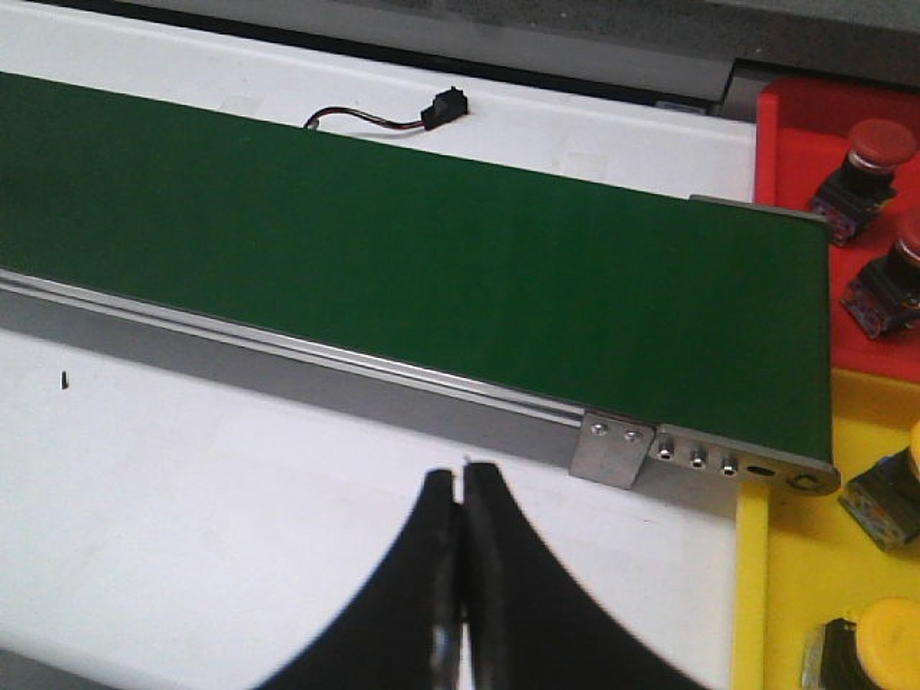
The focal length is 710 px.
- Would shifting the gripper slightly rightward, as seen by the camera, bring it nearer to the red button seen at (883, 143)?
= yes
- Suppose the green conveyor belt seen at (653, 308) gets towed away from the red button seen at (883, 143). Which side of the green conveyor belt seen at (653, 308) is at the back, right or left?
= right
- Would a leftward swipe starting at the green conveyor belt seen at (653, 308), as seen by the camera, head toward the yellow button seen at (889, 624)?
= no
- Sorting the yellow button seen at (889, 624) and the red button seen at (883, 143) by pixel row counted from the top, smallest first, which ends up first in the list: the red button seen at (883, 143) or the yellow button seen at (889, 624)?
= the red button
